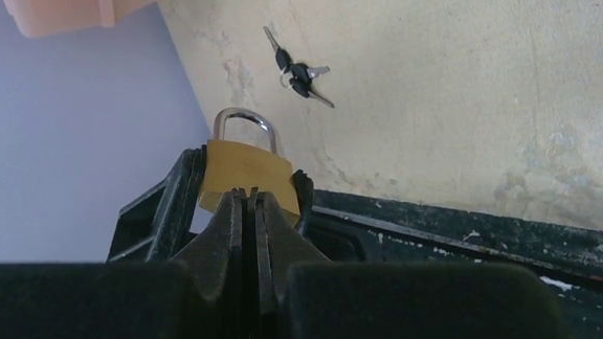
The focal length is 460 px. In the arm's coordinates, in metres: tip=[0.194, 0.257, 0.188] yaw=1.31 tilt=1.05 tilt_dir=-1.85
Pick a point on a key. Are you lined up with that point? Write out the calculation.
Key: pixel (284, 61)
Going straight down, the gripper lands at: (580, 38)
Gap right in the image ≈ -0.218 m
Gap up in the image ≈ -0.161 m
Image right, in the arm's axes = (cos(yaw), sin(yaw)) = (cos(1.31), sin(1.31)) = (0.258, 0.966)
Image up, in the arm's axes = (-sin(yaw), cos(yaw)) = (-0.966, 0.258)
Move = gap right × image right + gap up × image up = -0.218 × (0.258, 0.966) + (-0.161) × (-0.966, 0.258) = (0.099, -0.252) m
Goal = tip + move = (0.194, 0.257) + (0.099, -0.252) = (0.293, 0.005) m
Length of the move = √(0.099² + (-0.252)²) = 0.271 m
Lined up (within 0.02 m)? 0.271 ≥ 0.02, so no
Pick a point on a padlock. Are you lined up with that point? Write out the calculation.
Padlock: pixel (244, 166)
Going straight down, the gripper lands at: (580, 38)
Gap right in the image ≈ -0.020 m
Gap up in the image ≈ -0.011 m
Image right, in the arm's axes = (cos(yaw), sin(yaw)) = (cos(1.31), sin(1.31)) = (0.258, 0.966)
Image up, in the arm's axes = (-sin(yaw), cos(yaw)) = (-0.966, 0.258)
Move = gap right × image right + gap up × image up = -0.020 × (0.258, 0.966) + (-0.011) × (-0.966, 0.258) = (0.005, -0.022) m
Goal = tip + move = (0.194, 0.257) + (0.005, -0.022) = (0.199, 0.235) m
Length of the move = √(0.005² + (-0.022)²) = 0.023 m
Lined up (within 0.02 m)? 0.023 ≥ 0.02, so no
